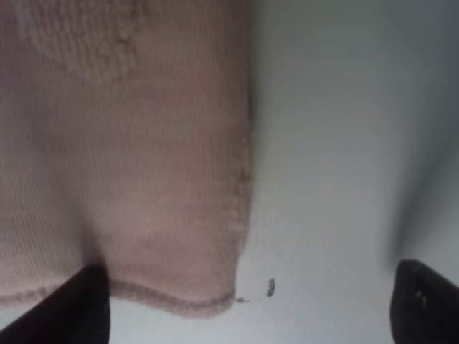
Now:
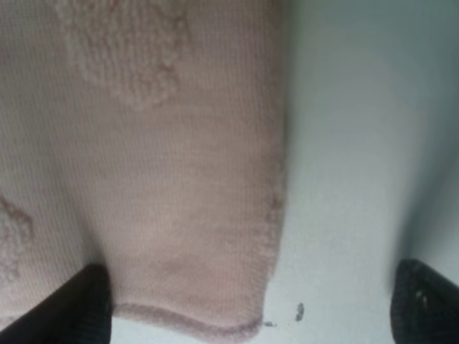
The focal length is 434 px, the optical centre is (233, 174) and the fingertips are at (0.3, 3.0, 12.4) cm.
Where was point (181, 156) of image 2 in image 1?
[144, 132]
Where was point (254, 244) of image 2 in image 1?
[224, 218]
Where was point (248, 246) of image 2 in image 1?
[217, 221]
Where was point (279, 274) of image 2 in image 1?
[250, 250]
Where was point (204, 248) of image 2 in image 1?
[174, 225]
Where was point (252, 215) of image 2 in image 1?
[220, 190]
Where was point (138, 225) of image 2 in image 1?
[105, 203]
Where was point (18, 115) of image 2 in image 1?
out of view
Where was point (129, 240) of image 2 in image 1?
[97, 217]
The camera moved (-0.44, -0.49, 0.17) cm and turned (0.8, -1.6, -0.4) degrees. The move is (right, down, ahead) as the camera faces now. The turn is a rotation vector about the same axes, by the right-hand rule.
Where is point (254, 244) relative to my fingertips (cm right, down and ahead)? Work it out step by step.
In image 1: (224, 218)
Lens distortion: small
With the camera's turn undone = (224, 218) rotated by (-0.8, 1.6, 0.4) degrees = (236, 224)
Shift in y = 224 - 244 = -20 px
Pixels from centre = 224 - 174 = 50 px
Depth = (focal length × move down - pixels from centre × move ahead) / shift = (434 × (-0.49) - 50 × 0.17) / (-20) = (-212.66 - 8.5) / (-20) = -221.16 / (-20) = 11.1 cm
Right of the camera = (x - centre x) × depth / focal length = (254 - 233) × 11.1 / 434 = 0.5 cm
Down from the camera = (y - centre y) × depth / focal length = (244 - 174) × 11.1 / 434 = 1.8 cm
Offset = (right, down, depth) - fingertips = (0.5, 1.8, 11.1) - (0.3, 3.0, 12.4) = (0.2, -1.2, -1.3) cm
Would closing now pinch that exact spot? maybe
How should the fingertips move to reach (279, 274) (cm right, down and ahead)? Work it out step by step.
In image 1: (250, 250)
Lens distortion: small
With the camera's turn undone = (250, 250) rotated by (-0.8, 1.6, 0.4) degrees = (262, 257)
Shift in x = 262 - 279 = -17 px
Pixels from centre = 262 - 233 = 29 px
Depth = (focal length × move right - pixels from centre × move ahead) / shift = (434 × (-0.44) - 29 × 0.17) / (-17) = (-190.96 - 4.93) / (-17) = -195.89 / (-17) = 11.5 cm
Right of the camera = (x - centre x) × depth / focal length = (279 - 233) × 11.5 / 434 = 1.2 cm
Down from the camera = (y - centre y) × depth / focal length = (274 - 174) × 11.5 / 434 = 2.6 cm
Offset = (right, down, depth) - fingertips = (1.2, 2.6, 11.5) - (0.3, 3.0, 12.4) = (0.9, -0.4, -0.9) cm
Would closing now pinch that exact spot? yes
